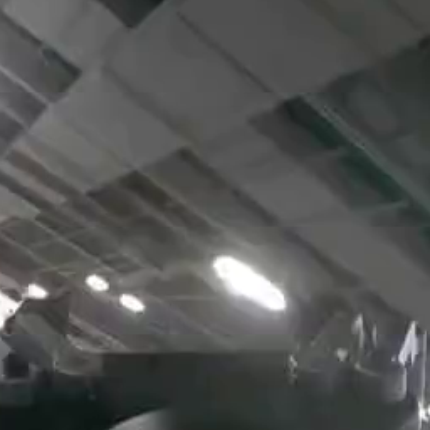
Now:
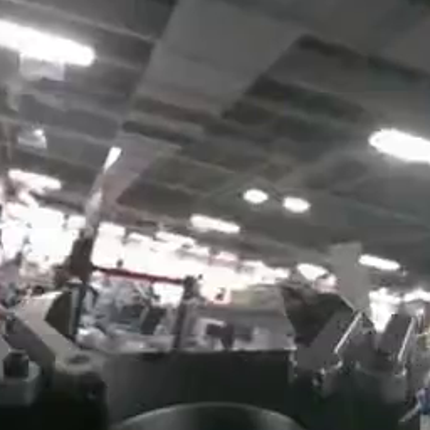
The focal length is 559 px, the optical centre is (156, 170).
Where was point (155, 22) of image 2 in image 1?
[54, 86]
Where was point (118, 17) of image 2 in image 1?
[21, 68]
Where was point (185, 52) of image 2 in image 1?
[72, 124]
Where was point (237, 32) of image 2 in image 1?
[126, 124]
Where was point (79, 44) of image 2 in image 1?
out of view
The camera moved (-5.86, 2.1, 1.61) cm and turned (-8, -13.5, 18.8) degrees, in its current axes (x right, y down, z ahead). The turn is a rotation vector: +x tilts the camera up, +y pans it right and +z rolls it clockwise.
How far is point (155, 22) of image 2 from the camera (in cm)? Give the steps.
Same point in image 1: (54, 86)
Lens distortion: small
Corrected for the turn = (54, 86) rotated by (8, 13.5, -18.8) degrees = (149, 24)
Disparity in x = 149 - 155 = -6 px, too small to triangulate
Depth ≈ 556.0 cm
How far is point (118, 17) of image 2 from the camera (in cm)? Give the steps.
Same point in image 1: (21, 68)
Lens distortion: small
Corrected for the turn = (21, 68) rotated by (8, 13.5, -18.8) degrees = (113, 19)
Disparity in x = 113 - 118 = -5 px, too small to triangulate
Depth ≈ 551.0 cm
